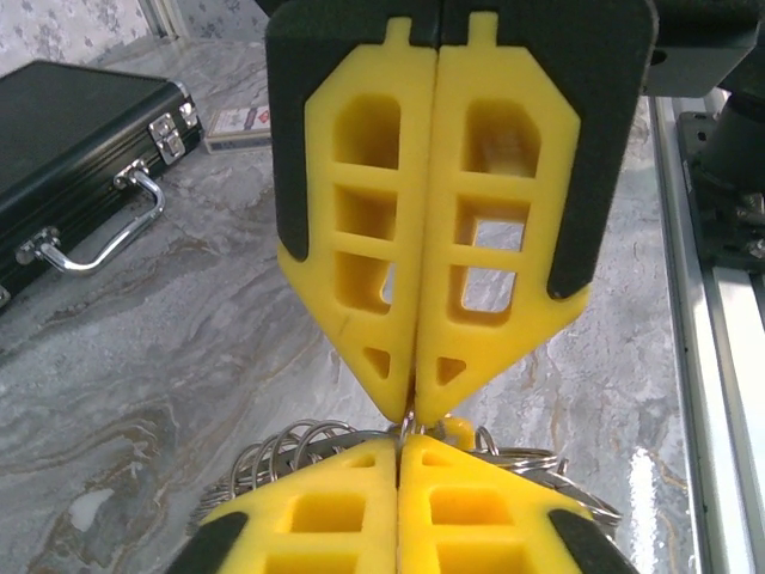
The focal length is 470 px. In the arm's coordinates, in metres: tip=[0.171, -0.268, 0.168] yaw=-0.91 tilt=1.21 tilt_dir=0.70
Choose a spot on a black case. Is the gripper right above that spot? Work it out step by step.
Black case: pixel (75, 122)
Going straight down, the gripper lands at: (394, 464)
Gap right in the picture ≈ -0.276 m
Gap up in the picture ≈ 0.328 m
Picture right, in the arm's axes = (cos(yaw), sin(yaw)) = (cos(-0.91), sin(-0.91)) = (0.614, -0.790)
Picture up, in the arm's axes = (-sin(yaw), cos(yaw)) = (0.790, 0.614)
Move = gap right * picture right + gap up * picture up = -0.276 * (0.614, -0.790) + 0.328 * (0.790, 0.614) = (0.090, 0.419) m
Target = tip + move = (0.171, -0.268) + (0.090, 0.419) = (0.261, 0.151) m
Length of the move = sqrt(0.090^2 + 0.419^2) = 0.429 m
Lined up (within 0.02 m)? 0.429 >= 0.02, so no
